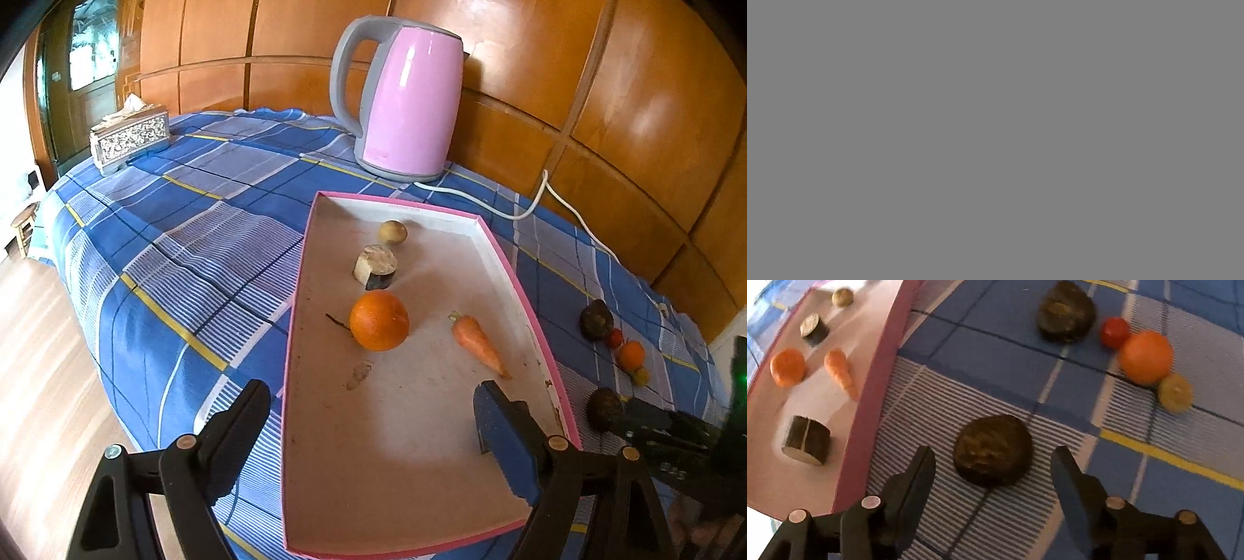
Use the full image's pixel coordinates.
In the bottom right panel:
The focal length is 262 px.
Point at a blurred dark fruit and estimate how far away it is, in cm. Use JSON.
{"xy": [993, 451], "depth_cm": 12.6}
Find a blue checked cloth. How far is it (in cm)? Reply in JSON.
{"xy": [1190, 446], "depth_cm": 13.3}
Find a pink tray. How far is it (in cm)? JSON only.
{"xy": [879, 377], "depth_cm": 18.2}
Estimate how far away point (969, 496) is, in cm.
14.0
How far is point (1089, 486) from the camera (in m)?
0.083
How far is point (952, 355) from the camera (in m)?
0.206
